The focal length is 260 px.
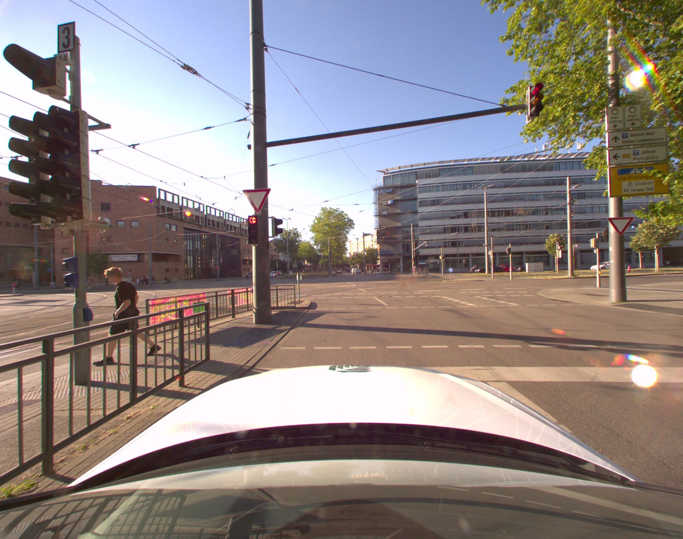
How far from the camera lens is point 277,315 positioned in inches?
344

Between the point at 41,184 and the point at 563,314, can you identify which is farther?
the point at 563,314

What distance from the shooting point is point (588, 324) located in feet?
22.4

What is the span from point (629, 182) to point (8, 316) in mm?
26693

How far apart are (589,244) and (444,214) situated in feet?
145

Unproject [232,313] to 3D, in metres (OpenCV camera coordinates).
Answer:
(-4.40, 1.74, 9.84)

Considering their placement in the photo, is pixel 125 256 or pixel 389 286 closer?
pixel 389 286

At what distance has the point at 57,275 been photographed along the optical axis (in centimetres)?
5082

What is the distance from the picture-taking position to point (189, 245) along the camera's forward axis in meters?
62.3

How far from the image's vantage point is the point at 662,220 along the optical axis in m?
10.2

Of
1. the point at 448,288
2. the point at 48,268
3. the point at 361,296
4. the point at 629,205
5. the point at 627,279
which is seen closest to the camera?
the point at 361,296

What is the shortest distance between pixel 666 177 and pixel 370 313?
41.3 ft

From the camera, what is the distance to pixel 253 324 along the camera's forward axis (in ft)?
24.4

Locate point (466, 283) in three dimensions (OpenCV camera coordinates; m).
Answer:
(10.46, 1.33, 22.18)

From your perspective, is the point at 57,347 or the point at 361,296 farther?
the point at 361,296

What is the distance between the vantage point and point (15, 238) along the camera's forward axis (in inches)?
1991

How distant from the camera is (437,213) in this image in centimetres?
5930

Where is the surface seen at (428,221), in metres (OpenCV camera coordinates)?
(19.24, -10.69, 59.60)

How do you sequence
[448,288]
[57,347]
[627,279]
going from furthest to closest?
[627,279] > [448,288] > [57,347]

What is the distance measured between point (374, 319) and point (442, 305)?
412 cm

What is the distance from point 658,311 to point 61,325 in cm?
1978

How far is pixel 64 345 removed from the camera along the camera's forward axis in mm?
6010

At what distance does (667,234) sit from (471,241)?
32.7 metres
